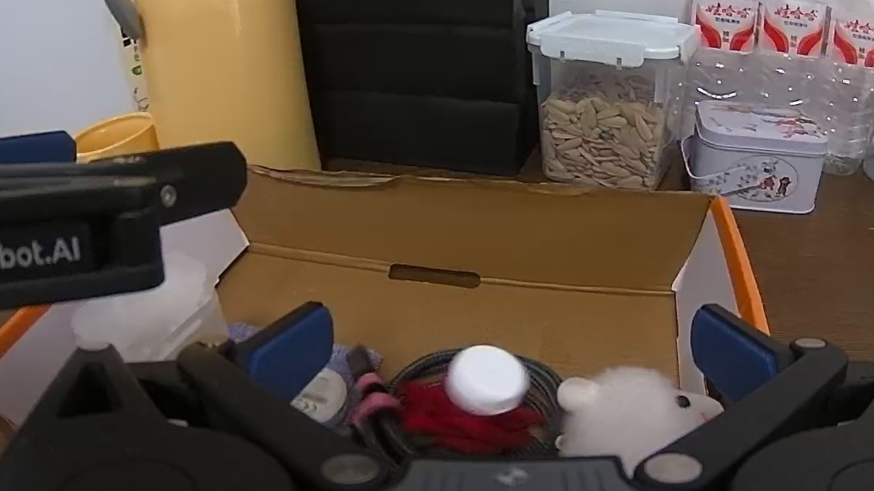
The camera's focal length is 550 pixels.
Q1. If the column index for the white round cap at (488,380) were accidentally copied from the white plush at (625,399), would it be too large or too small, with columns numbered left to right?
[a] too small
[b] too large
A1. b

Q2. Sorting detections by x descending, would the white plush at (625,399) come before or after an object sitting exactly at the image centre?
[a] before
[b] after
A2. a

